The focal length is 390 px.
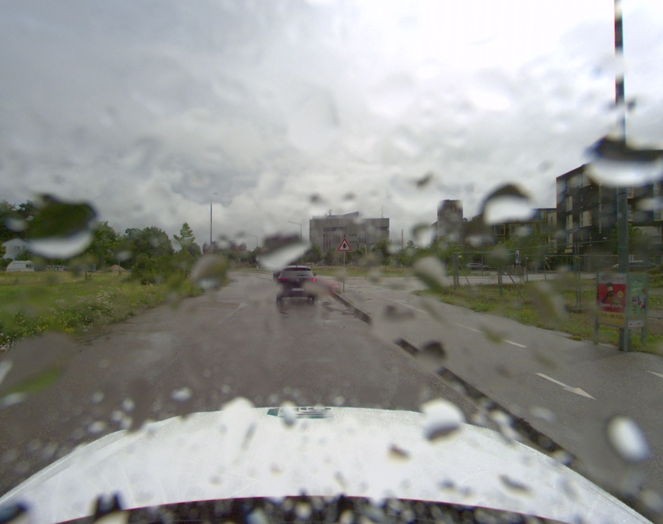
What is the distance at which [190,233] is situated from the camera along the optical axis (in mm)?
36144

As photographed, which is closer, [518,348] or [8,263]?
[518,348]

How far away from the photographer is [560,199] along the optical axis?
234 ft

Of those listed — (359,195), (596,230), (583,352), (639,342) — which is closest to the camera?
(583,352)

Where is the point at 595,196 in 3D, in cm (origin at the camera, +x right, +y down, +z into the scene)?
(3795, -943, 6112)

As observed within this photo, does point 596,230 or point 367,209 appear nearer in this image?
point 367,209

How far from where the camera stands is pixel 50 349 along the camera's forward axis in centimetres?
696

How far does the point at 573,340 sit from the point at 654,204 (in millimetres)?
62018

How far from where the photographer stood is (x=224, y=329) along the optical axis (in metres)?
9.17

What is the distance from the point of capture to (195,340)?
802 centimetres

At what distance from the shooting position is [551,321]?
9714 mm

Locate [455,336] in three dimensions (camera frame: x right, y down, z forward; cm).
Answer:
(235, 142, 788)

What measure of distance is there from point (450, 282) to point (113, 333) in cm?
1389

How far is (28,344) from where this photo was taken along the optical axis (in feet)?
23.9

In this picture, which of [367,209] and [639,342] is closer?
[639,342]

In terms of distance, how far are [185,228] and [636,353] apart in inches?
1370

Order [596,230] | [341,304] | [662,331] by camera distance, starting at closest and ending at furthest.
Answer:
[662,331], [341,304], [596,230]

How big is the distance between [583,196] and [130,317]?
231 feet

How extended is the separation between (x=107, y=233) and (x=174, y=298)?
1466 cm

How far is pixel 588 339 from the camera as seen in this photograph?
7.63 meters

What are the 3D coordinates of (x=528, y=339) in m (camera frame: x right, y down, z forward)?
(3.63, 1.43, 7.74)

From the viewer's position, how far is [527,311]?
1123 cm

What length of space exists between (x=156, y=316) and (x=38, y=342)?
4617mm
